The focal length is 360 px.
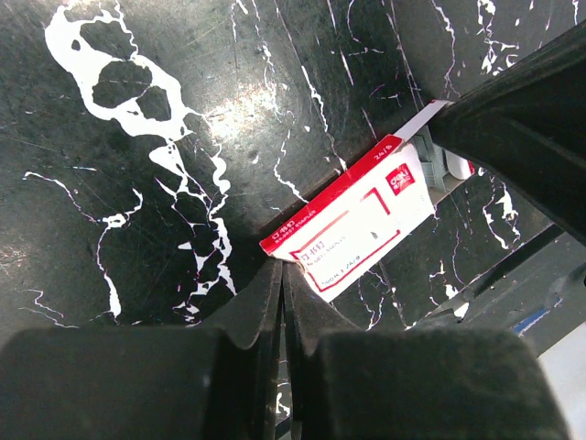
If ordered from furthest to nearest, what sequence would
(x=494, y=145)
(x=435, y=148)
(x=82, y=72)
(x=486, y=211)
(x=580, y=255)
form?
(x=580, y=255), (x=486, y=211), (x=435, y=148), (x=494, y=145), (x=82, y=72)

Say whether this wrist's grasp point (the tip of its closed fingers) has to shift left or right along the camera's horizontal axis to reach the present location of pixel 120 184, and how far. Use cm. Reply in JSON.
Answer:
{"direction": "left", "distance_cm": 5.1}

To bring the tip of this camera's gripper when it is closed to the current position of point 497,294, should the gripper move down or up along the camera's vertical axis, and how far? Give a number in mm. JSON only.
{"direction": "down", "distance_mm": 29}

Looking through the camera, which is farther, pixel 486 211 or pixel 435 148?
pixel 486 211

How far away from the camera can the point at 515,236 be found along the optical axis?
8.23 inches

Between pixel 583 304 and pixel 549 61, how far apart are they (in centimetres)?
28.0

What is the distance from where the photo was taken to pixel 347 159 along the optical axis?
0.142m

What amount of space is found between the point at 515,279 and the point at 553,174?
152mm

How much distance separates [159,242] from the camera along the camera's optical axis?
0.419 ft

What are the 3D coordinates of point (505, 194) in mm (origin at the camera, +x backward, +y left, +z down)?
(-189, -117, -15)

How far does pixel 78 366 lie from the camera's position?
0.104 feet

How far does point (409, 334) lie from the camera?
0.034 meters

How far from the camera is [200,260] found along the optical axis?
0.449 feet

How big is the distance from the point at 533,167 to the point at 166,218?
0.123 metres

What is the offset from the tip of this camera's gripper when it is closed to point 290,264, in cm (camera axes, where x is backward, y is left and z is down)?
(1.7, -0.3, -0.3)

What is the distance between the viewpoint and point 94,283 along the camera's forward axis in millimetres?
125

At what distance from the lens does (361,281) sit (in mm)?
176

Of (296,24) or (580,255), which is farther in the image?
(580,255)

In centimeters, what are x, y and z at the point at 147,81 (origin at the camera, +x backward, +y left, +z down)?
(-10.5, 4.1, -4.2)

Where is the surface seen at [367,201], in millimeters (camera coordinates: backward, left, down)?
(-140, -32, -8)

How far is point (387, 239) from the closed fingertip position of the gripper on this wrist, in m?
0.046

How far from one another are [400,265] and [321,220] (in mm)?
66

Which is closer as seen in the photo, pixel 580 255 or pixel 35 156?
pixel 35 156

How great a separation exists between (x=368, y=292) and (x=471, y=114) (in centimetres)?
9.6

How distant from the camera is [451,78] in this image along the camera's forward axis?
0.144 metres

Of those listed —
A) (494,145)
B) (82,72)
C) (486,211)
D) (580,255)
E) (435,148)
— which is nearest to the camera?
(82,72)

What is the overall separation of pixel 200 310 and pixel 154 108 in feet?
0.263
